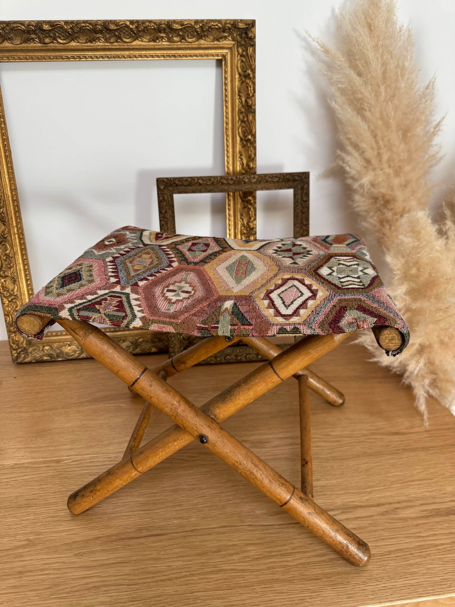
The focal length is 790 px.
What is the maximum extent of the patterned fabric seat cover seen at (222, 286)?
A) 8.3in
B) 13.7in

B)

